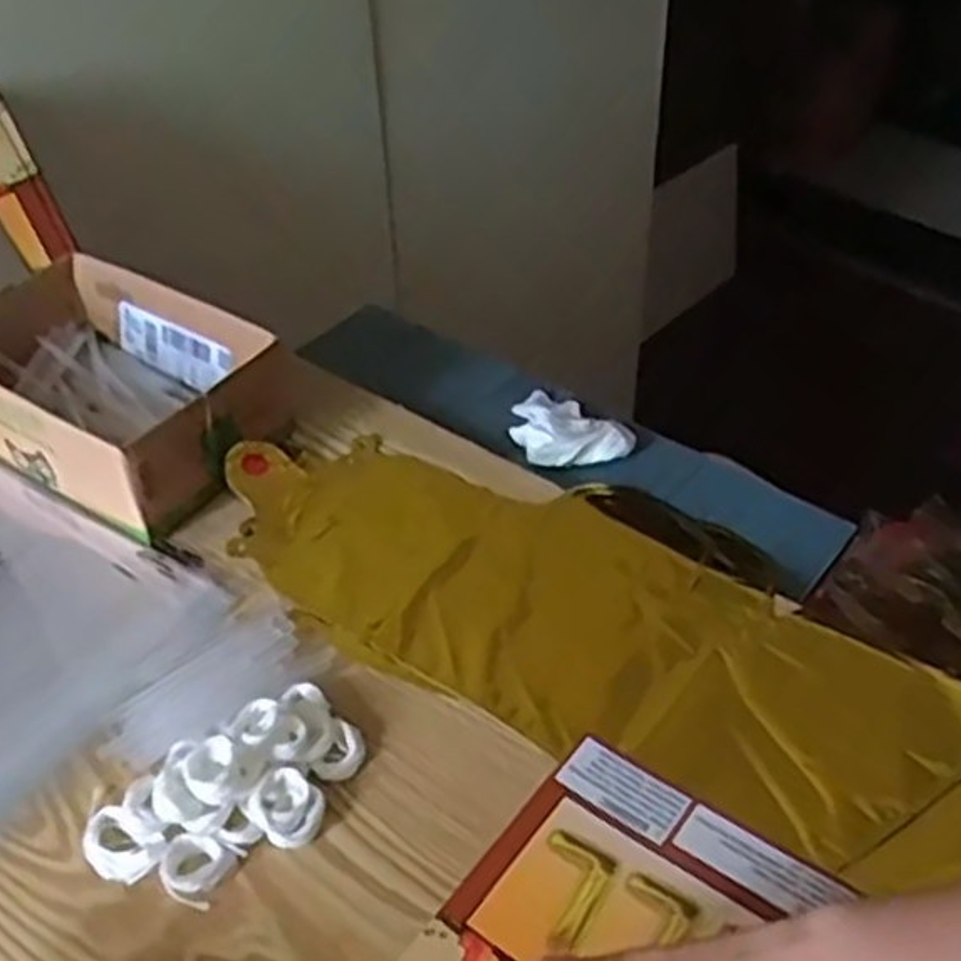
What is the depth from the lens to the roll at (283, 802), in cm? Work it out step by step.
Edge pixels: (258, 783), (316, 835)
True size parallel to the image plane ≈ 3.4 cm
Apparent size = √((316 - 258)² + (835 - 783)²) = 78 px
Focal length ≈ 1080 px
Distance = focal length · true size / apparent size = 1080 · 3.4 / 78 = 47.1 cm
